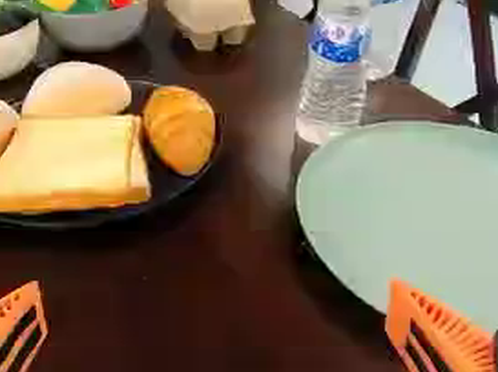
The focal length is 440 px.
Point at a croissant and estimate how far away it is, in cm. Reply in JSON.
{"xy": [181, 130], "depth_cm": 38.5}
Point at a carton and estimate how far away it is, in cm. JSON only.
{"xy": [210, 13], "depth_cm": 58.6}
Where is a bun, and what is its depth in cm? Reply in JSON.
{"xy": [79, 90], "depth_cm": 42.9}
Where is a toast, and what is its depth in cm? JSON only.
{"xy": [66, 166], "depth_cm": 34.3}
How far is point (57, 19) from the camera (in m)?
0.56
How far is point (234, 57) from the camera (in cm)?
59.9
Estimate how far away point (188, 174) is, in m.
0.38
